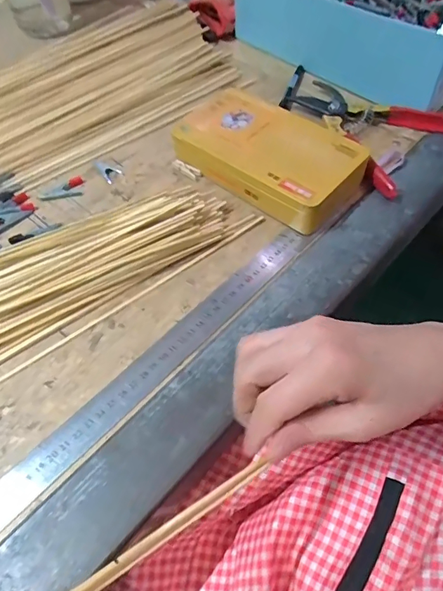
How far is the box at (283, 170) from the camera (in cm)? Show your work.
Opposite edges: (195, 110), (351, 200)
True size ~ 18.5 cm
Size in pixels = sqrt((351 - 195)**2 + (200 - 110)**2) = 180 px
Focal length ~ 440 px
Depth = focal length * true size / size in pixels = 440 * 18.5 / 180 = 45.2 cm
